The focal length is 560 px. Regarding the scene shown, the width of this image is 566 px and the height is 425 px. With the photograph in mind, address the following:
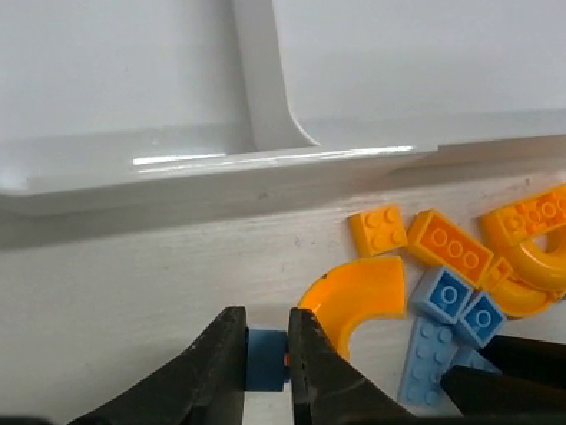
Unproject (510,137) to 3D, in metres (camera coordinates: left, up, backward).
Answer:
(-0.075, 0.025, -0.184)

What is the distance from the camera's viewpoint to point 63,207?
0.533ft

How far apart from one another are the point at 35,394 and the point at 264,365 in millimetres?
78

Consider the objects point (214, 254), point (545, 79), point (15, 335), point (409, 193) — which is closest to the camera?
point (15, 335)

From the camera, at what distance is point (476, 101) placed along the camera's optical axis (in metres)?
0.229

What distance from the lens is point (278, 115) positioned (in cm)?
17.1

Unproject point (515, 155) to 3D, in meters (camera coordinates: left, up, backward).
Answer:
(-0.094, 0.023, -0.226)

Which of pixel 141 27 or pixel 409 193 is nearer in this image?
pixel 141 27

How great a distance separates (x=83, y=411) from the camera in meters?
0.171

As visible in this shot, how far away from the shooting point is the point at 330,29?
212mm

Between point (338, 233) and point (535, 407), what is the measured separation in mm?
87

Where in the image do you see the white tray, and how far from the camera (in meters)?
[166, 173], 0.146 meters

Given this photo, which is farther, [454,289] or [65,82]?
[454,289]

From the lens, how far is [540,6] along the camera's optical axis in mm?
245

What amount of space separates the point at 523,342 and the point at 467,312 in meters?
0.024

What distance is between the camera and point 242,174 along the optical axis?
0.159 meters

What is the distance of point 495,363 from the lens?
211mm

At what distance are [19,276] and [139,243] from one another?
0.122ft

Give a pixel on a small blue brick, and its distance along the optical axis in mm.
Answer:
(267, 355), 139 mm
